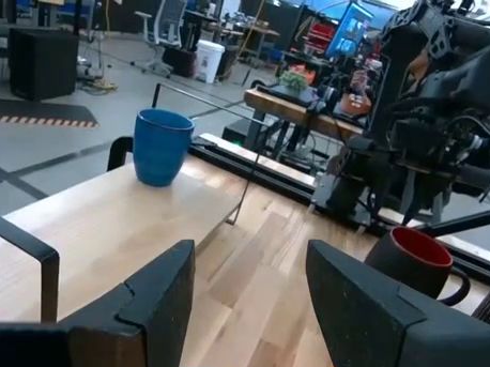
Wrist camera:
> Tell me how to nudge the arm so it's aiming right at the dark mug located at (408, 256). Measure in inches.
right by 8.8 inches; down by 6.6 inches
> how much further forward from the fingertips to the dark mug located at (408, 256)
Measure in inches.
11.5 inches
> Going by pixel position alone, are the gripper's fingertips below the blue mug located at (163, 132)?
yes
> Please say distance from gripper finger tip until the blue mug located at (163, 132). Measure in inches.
16.0 inches
